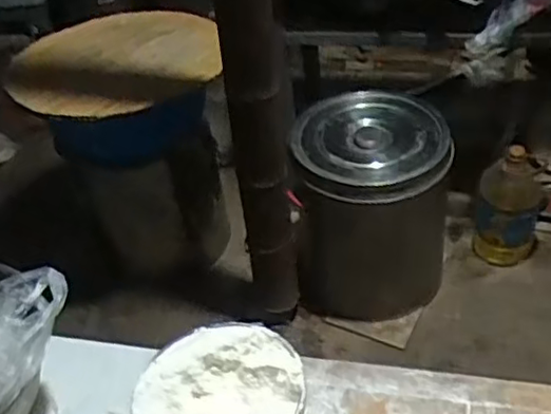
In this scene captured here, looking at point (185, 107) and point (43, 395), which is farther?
point (185, 107)

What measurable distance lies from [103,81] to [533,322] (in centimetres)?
120.8

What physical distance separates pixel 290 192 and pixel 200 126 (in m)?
0.311

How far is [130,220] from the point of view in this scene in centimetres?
179.2

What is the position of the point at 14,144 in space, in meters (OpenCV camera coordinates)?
(-0.971, -0.234, 2.594)

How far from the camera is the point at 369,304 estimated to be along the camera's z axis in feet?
6.277

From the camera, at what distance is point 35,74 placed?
1513 millimetres

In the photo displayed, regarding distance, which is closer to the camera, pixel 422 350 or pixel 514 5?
pixel 514 5

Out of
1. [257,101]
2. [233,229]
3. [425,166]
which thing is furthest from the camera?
[233,229]

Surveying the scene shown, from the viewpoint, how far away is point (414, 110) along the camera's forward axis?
5.394ft

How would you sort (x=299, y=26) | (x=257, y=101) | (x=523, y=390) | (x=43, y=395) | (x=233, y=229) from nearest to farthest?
(x=523, y=390) < (x=43, y=395) < (x=257, y=101) < (x=299, y=26) < (x=233, y=229)

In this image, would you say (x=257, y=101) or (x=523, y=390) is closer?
(x=523, y=390)

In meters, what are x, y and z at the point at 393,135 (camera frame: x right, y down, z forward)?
(0.276, -0.167, 1.601)

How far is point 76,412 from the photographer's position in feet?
2.283

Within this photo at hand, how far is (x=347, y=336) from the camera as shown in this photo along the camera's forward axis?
1767 mm

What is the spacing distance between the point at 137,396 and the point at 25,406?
0.523 feet

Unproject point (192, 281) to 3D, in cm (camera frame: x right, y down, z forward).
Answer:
(-22.1, 19.8, 185.7)

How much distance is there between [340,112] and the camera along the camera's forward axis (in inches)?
66.38

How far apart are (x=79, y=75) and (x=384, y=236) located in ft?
2.764

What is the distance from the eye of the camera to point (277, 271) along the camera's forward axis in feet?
5.968

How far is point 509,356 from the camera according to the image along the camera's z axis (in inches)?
66.76

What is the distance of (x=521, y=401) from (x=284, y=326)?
126.0 centimetres

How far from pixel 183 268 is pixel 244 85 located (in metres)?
0.660
